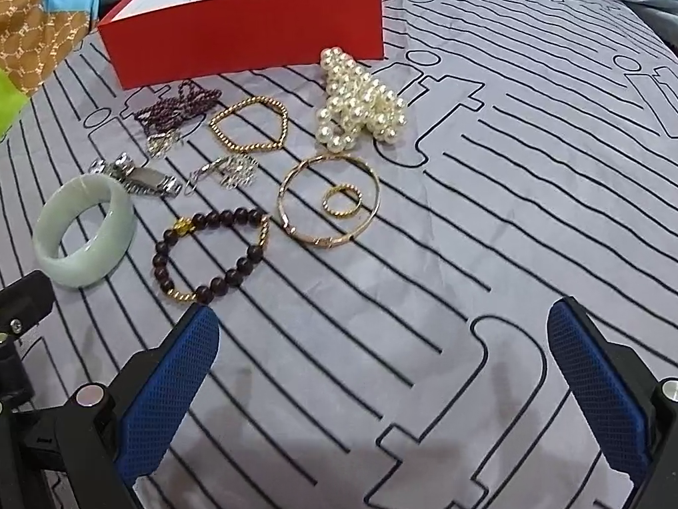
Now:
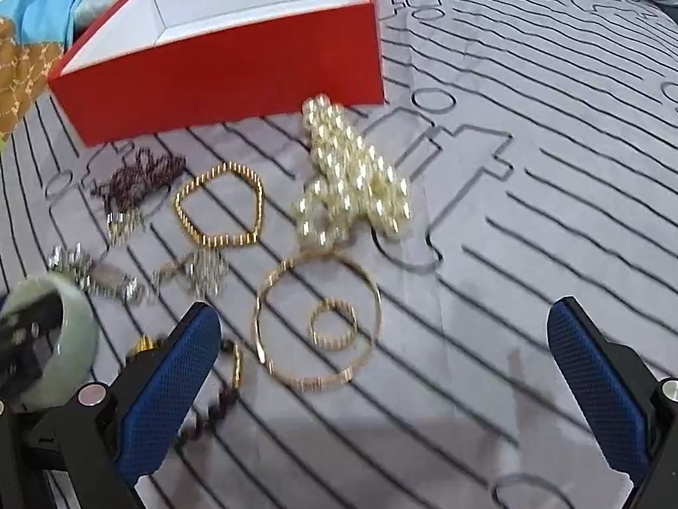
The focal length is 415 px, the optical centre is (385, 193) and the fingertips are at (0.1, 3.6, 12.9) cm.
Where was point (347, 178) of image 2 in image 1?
[356, 97]
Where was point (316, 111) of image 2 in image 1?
[332, 56]
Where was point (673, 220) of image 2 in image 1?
[615, 147]
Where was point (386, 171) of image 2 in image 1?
[387, 93]
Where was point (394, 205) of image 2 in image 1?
[392, 117]
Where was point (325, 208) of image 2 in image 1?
[339, 120]
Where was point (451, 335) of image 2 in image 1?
[434, 209]
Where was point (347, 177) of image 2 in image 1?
[356, 97]
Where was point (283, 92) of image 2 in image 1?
[301, 47]
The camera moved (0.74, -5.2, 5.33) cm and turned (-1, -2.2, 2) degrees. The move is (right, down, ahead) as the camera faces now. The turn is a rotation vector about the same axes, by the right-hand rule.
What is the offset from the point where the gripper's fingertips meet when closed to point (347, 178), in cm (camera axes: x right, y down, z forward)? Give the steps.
In image 1: (356, 97)
Lens distortion: small
Without the rotation = (356, 97) rotated by (1, 2.2, -2) degrees = (368, 90)
Parallax in y = 90 − 178 = -88 px
Pixels from centre = 90 − 193 = -103 px
Depth = (focal length × move down − pixels from centre × move ahead) / parallax = (415 × (-5.2) − (-103) × 5.33) / (-88) = (-2158 − (-548.99)) / (-88) = -1609.01 / (-88) = 18.3 cm
Right of the camera = (x − centre x) × depth / focal length = (347 − 385) × 18.3 / 415 = -1.7 cm
Down from the camera = (y − centre y) × depth / focal length = (178 − 193) × 18.3 / 415 = -0.7 cm
Offset = (right, down, depth) − fingertips = (-1.7, -0.7, 18.3) − (0.1, 3.6, 12.9) = (-1.8, -4.3, 5.4) cm
Would closing now pinch that exact spot? no
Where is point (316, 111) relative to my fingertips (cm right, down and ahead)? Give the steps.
In image 1: (332, 56)
Lens distortion: too large to triangulate
Depth ≈ 21.2 cm
Right of the camera = (x − centre x) × depth / focal length = (316 − 385) × 21.2 / 415 = -3.5 cm
Down from the camera = (y − centre y) × depth / focal length = (111 − 193) × 21.2 / 415 = -4.2 cm
Offset = (right, down, depth) − fingertips = (-3.5, -4.2, 21.2) − (0.1, 3.6, 12.9) = (-3.6, -7.8, 8.3) cm
Would closing now pinch that exact spot? no
